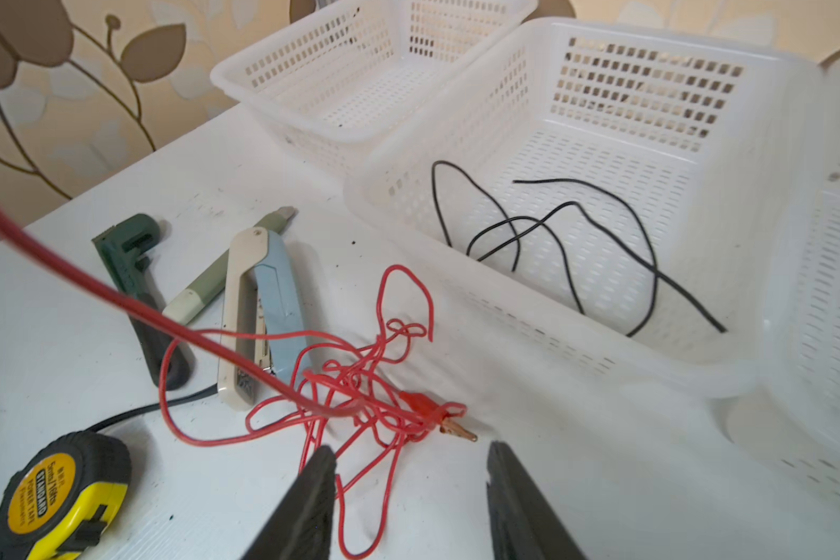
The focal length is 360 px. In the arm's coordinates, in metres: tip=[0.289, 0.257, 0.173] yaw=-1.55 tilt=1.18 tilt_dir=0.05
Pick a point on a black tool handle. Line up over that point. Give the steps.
Black tool handle: pixel (180, 374)
Going straight down, the gripper lands at: (429, 536)
Gap right in the image ≈ -0.200 m
Gap up in the image ≈ 0.103 m
Image right, in the arm's axes = (cos(yaw), sin(yaw)) = (cos(-1.55), sin(-1.55)) = (0.021, -1.000)
Image up, in the arm's axes = (-sin(yaw), cos(yaw)) = (1.000, 0.021)
Move = gap right * image right + gap up * image up = -0.200 * (0.021, -1.000) + 0.103 * (1.000, 0.021) = (0.099, 0.202) m
Target = tip + move = (0.289, 0.257) + (0.099, 0.202) = (0.388, 0.459) m
Distance to move = sqrt(0.099^2 + 0.202^2) = 0.225 m
Lined up already (within 0.02 m)? 0.225 >= 0.02, so no
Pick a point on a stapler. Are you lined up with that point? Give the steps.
Stapler: pixel (257, 281)
Going straight down, the gripper lands at: (429, 536)
Gap right in the image ≈ -0.141 m
Gap up in the image ≈ 0.168 m
Image right, in the arm's axes = (cos(yaw), sin(yaw)) = (cos(-1.55), sin(-1.55)) = (0.021, -1.000)
Image up, in the arm's axes = (-sin(yaw), cos(yaw)) = (1.000, 0.021)
Move = gap right * image right + gap up * image up = -0.141 * (0.021, -1.000) + 0.168 * (1.000, 0.021) = (0.165, 0.145) m
Target = tip + move = (0.289, 0.257) + (0.165, 0.145) = (0.454, 0.402) m
Distance to move = sqrt(0.165^2 + 0.145^2) = 0.220 m
Lined up (within 0.02 m)? 0.220 >= 0.02, so no
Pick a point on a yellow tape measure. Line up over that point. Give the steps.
Yellow tape measure: pixel (63, 501)
Going straight down, the gripper lands at: (429, 536)
Gap right in the image ≈ -0.225 m
Gap up in the image ≈ 0.018 m
Image right, in the arm's axes = (cos(yaw), sin(yaw)) = (cos(-1.55), sin(-1.55)) = (0.021, -1.000)
Image up, in the arm's axes = (-sin(yaw), cos(yaw)) = (1.000, 0.021)
Move = gap right * image right + gap up * image up = -0.225 * (0.021, -1.000) + 0.018 * (1.000, 0.021) = (0.013, 0.225) m
Target = tip + move = (0.289, 0.257) + (0.013, 0.225) = (0.302, 0.482) m
Distance to move = sqrt(0.013^2 + 0.225^2) = 0.225 m
Lined up already (within 0.02 m)? 0.225 >= 0.02, so no
